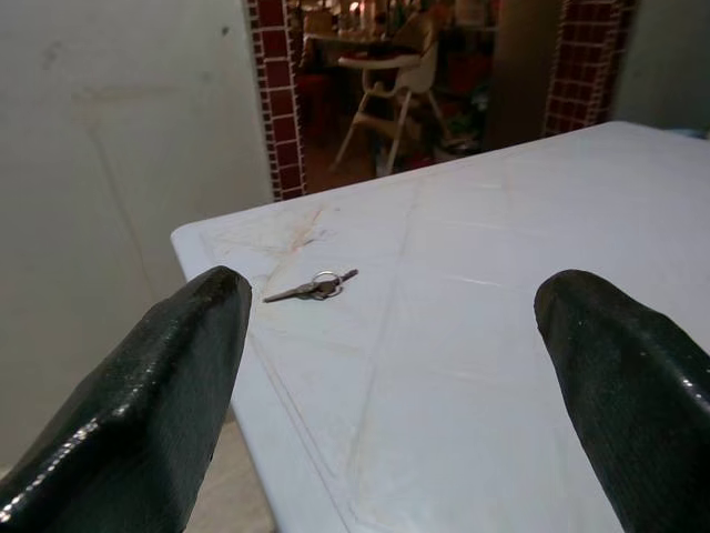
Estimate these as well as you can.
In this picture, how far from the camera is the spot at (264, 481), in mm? Approximately 241 millimeters.
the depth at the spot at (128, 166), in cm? Approximately 84.2 centimeters.
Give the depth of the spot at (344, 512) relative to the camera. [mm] Approximately 224 millimeters.
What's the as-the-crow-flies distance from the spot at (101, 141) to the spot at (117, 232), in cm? Close to 17.3 centimeters.
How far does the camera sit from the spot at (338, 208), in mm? Looks like 539 millimeters.
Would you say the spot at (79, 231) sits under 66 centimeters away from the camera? no
